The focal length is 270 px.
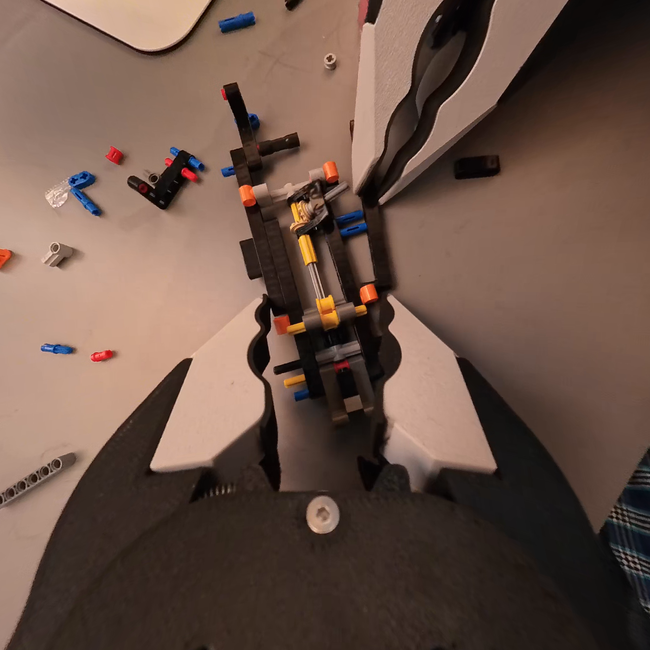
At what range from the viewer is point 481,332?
14.7 cm

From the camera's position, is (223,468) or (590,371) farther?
(590,371)

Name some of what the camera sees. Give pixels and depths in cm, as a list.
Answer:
- white tray (141, 24): 18.7 cm
- grey beam (35, 481): 15.7 cm
- black L-shaped sub-assembly (165, 182): 16.7 cm
- lego assembly (316, 253): 16.1 cm

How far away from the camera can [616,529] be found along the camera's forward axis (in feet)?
0.454

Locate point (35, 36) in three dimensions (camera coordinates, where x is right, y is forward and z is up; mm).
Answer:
(-212, 200, 212)

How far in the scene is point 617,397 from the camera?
136 mm

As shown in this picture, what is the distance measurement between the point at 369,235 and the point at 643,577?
8.42 inches

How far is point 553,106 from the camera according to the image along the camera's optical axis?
15.4 cm

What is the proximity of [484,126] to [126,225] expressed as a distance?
8.93 inches

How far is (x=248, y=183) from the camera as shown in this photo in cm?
16.1

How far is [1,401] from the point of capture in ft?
0.562

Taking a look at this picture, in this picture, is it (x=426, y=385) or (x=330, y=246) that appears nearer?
(x=426, y=385)

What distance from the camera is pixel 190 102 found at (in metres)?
0.181

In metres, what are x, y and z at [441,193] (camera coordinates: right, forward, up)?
(0.067, 0.157, 0.076)

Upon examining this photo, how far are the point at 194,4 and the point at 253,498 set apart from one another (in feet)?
0.959

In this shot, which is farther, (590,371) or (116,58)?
(116,58)

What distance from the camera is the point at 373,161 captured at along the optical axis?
13.3 cm

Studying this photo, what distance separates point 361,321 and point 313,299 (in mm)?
31
